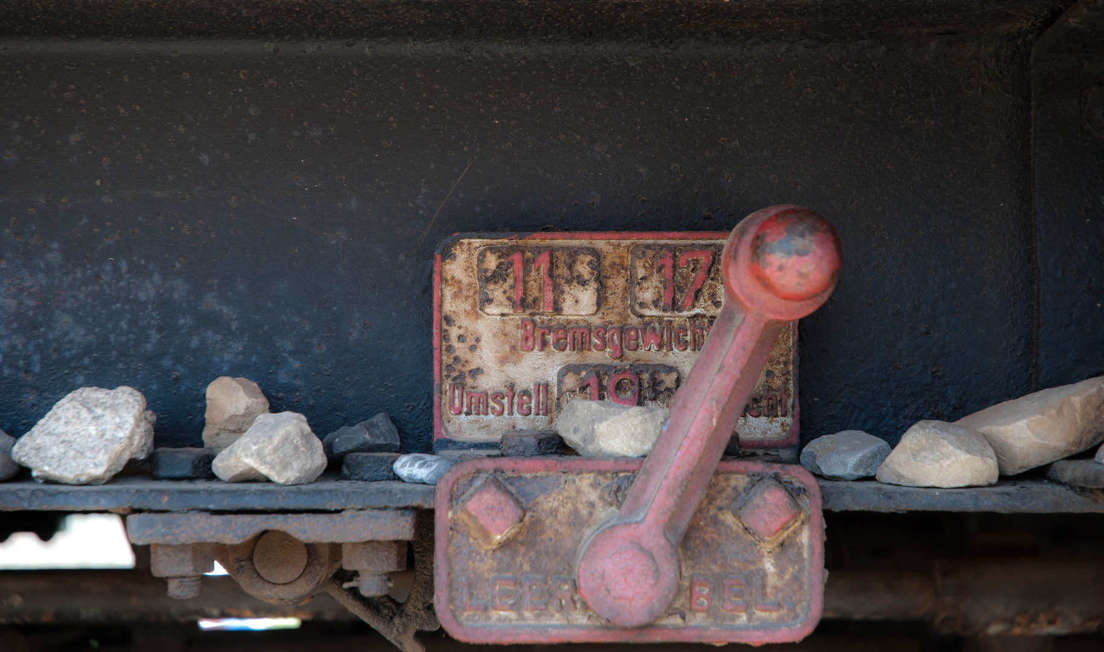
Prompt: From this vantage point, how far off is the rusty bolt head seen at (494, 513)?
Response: The depth is 0.599 m.

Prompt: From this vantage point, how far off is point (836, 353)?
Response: The depth is 0.801 m.

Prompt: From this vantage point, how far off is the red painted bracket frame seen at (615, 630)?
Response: The depth is 0.603 m.

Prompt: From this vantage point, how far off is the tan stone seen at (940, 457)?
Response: The depth is 0.636 m.

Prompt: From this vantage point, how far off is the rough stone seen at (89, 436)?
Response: The depth is 0.665 m.

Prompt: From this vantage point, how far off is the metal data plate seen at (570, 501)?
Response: The depth is 0.615 m.

